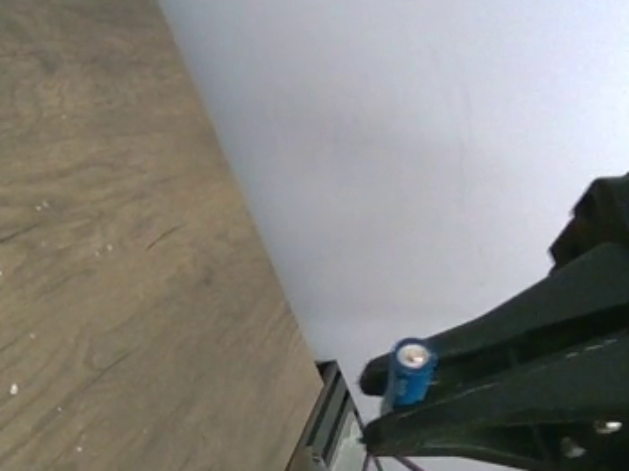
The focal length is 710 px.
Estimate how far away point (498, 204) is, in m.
0.783
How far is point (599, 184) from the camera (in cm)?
20.5
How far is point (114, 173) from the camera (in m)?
0.554
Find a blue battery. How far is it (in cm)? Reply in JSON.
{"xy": [412, 358], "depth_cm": 17.3}
